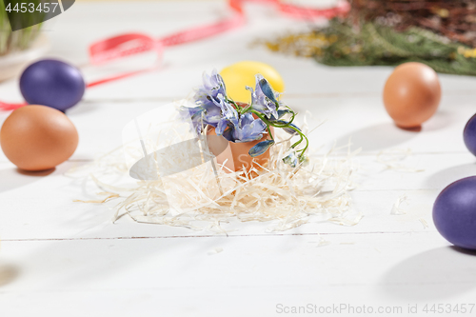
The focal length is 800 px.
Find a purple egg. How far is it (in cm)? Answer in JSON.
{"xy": [52, 84], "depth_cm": 70.2}
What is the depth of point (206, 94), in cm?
53.5
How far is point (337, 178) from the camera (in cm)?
57.9
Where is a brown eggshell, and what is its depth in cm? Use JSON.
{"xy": [239, 154], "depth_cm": 54.1}
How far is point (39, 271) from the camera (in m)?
0.487
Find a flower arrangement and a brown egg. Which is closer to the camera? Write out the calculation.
Flower arrangement: at (246, 116), depth ≈ 52.7 cm
Brown egg: at (411, 94), depth ≈ 65.1 cm
Comparison: 52.7 < 65.1
Closer to the camera: flower arrangement
